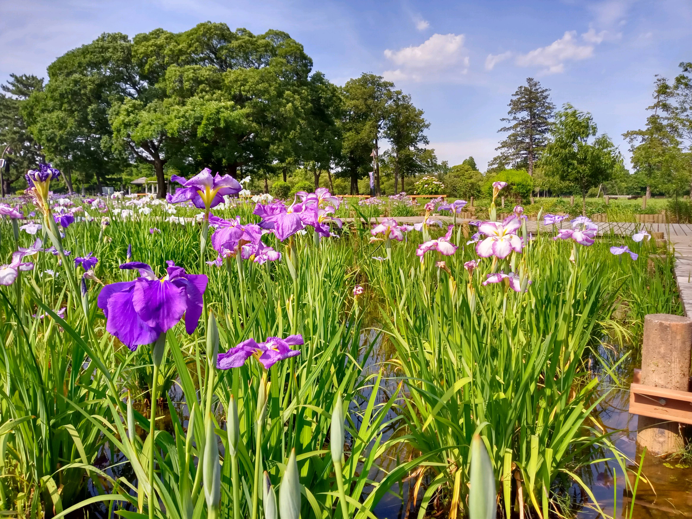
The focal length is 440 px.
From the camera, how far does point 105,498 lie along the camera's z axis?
46.7 inches

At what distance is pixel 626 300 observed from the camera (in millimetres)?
3783

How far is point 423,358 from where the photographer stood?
1813mm

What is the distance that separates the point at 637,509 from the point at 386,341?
214cm

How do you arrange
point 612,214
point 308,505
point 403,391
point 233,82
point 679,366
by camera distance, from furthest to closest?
point 233,82 → point 612,214 → point 403,391 → point 679,366 → point 308,505

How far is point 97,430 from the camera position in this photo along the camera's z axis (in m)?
1.67

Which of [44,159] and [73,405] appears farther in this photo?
[44,159]

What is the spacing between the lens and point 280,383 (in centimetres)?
153

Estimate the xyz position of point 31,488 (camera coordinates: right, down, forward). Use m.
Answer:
(-1.12, 0.81, 1.55)

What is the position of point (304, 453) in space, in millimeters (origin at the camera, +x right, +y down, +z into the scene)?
(-125, 582, 1315)

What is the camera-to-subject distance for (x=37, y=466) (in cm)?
151

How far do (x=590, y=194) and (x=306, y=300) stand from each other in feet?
164

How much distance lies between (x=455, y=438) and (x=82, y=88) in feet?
93.1

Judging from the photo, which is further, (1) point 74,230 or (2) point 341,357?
(1) point 74,230

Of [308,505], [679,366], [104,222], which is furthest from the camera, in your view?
[104,222]

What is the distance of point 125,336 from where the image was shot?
0.74 meters

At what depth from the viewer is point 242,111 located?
21.6m

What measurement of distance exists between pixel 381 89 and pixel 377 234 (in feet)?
121

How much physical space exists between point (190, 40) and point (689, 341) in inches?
1050

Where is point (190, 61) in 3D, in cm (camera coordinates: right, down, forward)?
(-842, -1070, 2367)

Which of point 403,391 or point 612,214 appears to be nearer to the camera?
point 403,391

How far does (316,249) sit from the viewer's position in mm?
2434

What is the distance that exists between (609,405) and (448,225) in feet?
5.02
